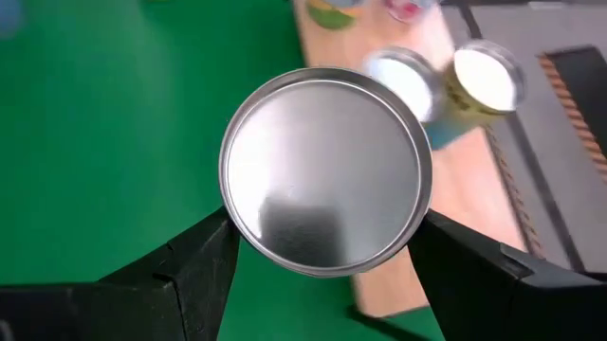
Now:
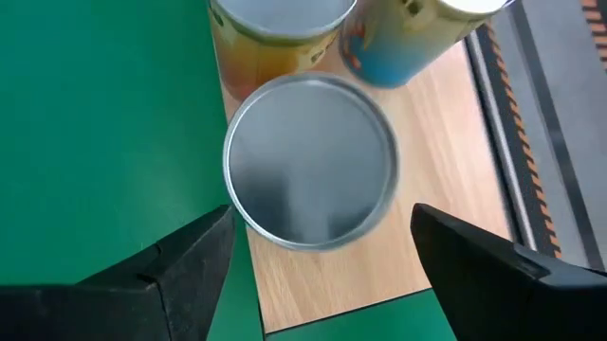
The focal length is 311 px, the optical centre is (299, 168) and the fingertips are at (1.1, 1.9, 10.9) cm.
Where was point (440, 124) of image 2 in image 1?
[468, 172]
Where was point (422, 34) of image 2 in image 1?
[464, 119]
